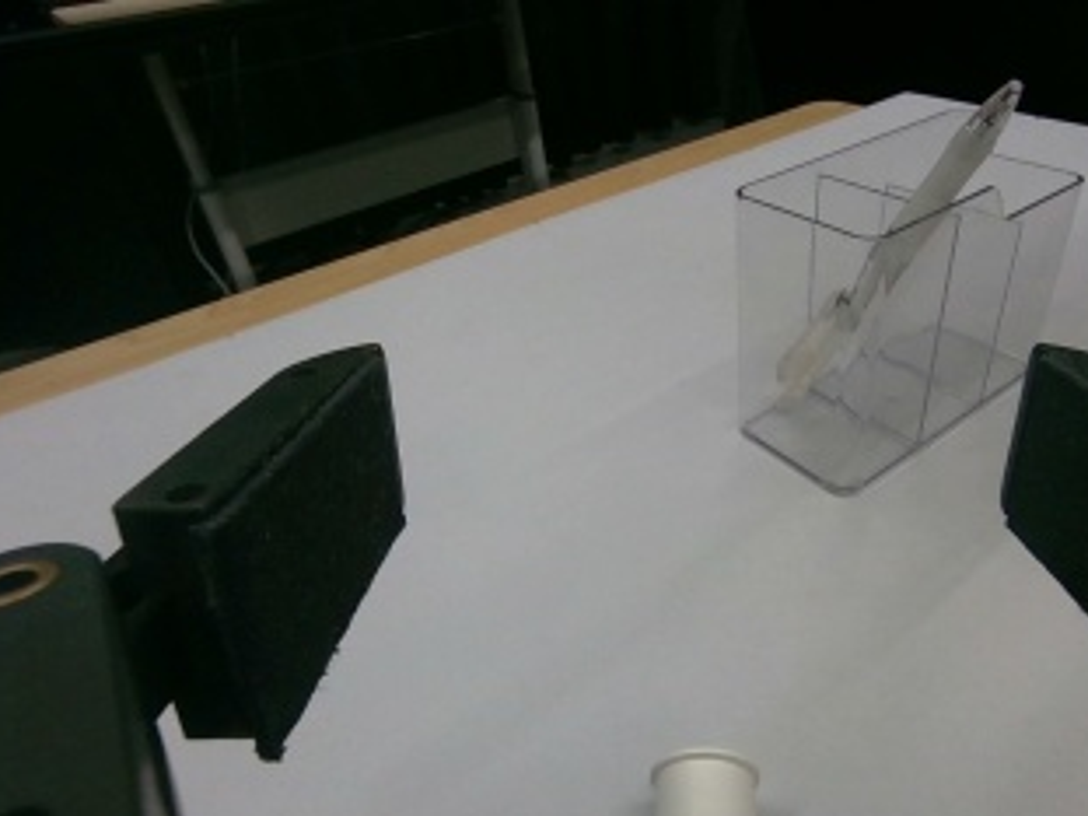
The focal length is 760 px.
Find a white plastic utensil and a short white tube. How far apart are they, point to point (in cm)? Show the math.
White plastic utensil: pixel (907, 239), depth ≈ 22.8 cm
Short white tube: pixel (704, 793), depth ≈ 17.4 cm
Gap in the image plane ≈ 15.4 cm
Depth gap = 22.8 - 17.4 = 5.4 cm
Distance = √(gap in the image plane² + depth gap²) = √(15.4² + 5.4²) = 16.3 cm
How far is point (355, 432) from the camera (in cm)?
8.8
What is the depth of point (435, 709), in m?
0.225
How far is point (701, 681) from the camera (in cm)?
22.6
